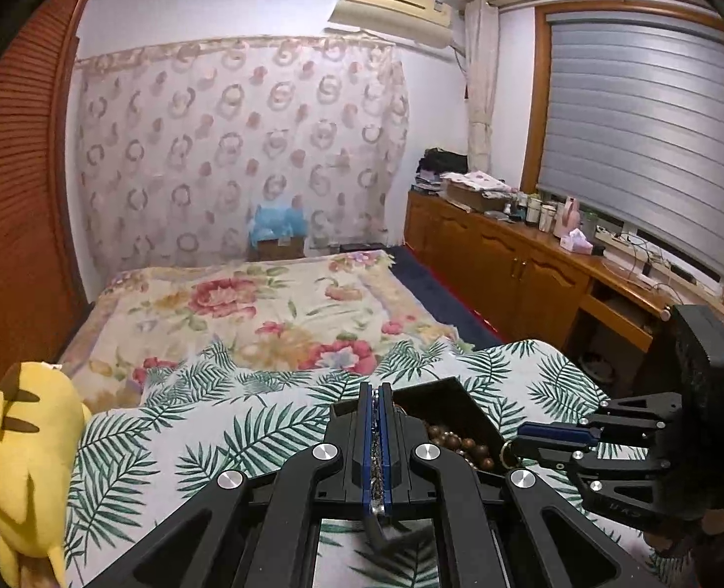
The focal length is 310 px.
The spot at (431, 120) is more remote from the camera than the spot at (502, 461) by 5.9 ft.
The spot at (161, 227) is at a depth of 5.4 ft.
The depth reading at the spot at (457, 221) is 5.9 ft.
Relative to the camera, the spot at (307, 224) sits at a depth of 6.8 ft.
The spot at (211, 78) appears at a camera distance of 4.5 ft.
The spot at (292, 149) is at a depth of 6.0 ft.
